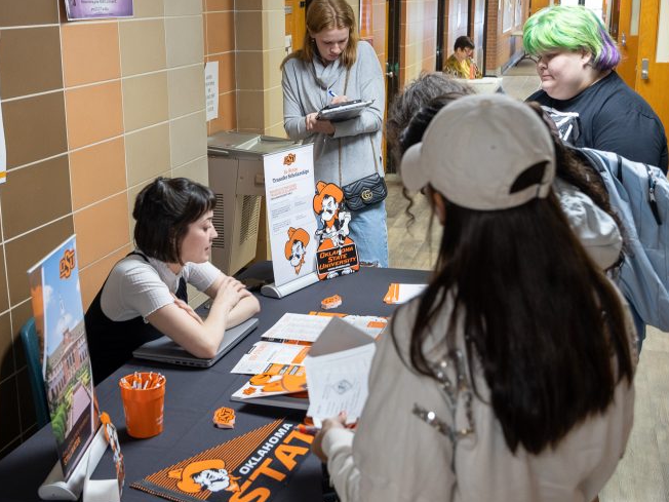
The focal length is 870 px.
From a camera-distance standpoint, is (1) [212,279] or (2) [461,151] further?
(1) [212,279]

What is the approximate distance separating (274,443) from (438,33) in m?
10.1

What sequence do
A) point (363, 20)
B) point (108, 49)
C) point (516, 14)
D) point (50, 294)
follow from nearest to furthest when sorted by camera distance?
point (50, 294) < point (108, 49) < point (363, 20) < point (516, 14)

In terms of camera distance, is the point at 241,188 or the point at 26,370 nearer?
the point at 26,370

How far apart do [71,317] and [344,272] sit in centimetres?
155

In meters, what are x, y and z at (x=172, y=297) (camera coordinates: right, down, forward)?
(-0.45, 0.13, 2.40)

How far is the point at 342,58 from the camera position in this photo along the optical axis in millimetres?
3745

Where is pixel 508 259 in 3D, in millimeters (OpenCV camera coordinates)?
(222, 10, 1132)

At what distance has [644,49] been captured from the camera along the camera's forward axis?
345 inches

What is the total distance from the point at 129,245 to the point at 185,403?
5.12 ft

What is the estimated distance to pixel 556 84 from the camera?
2.69 metres

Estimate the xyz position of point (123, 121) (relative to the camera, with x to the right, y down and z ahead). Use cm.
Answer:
(-82, -50, 335)

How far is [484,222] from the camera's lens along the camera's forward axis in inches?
44.8

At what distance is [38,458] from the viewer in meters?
1.87

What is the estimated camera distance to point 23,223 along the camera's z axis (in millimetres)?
2715

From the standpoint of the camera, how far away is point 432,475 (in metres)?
1.17

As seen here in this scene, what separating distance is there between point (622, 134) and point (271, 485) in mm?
1470

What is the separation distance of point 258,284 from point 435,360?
1882 mm

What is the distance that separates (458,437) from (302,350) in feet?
4.16

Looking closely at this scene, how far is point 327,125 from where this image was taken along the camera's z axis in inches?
145

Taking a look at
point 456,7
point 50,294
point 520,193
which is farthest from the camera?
point 456,7

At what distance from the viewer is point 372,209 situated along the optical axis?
3.73 m

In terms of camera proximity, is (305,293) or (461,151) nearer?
(461,151)
